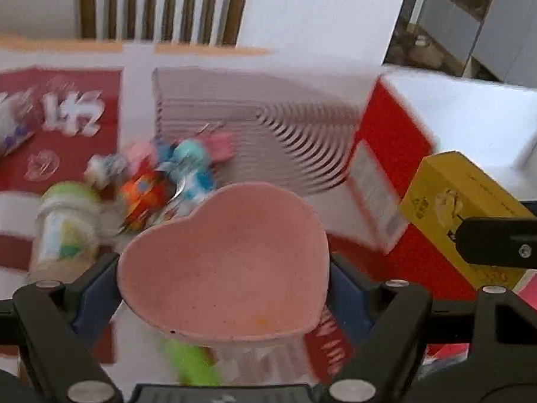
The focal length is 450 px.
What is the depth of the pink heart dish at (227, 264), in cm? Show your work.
Physical span ≈ 6.5 cm
Opposite edges: (117, 271), (328, 256)
Span in the image = sqrt((328 - 117)^2 + (271 - 256)^2) = 212 px
Distance = focal length * physical span / span in the image = 450 * 6.5 / 212 = 13.8 cm
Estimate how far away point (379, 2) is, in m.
1.258
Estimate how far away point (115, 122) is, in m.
0.416
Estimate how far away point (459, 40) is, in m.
2.466
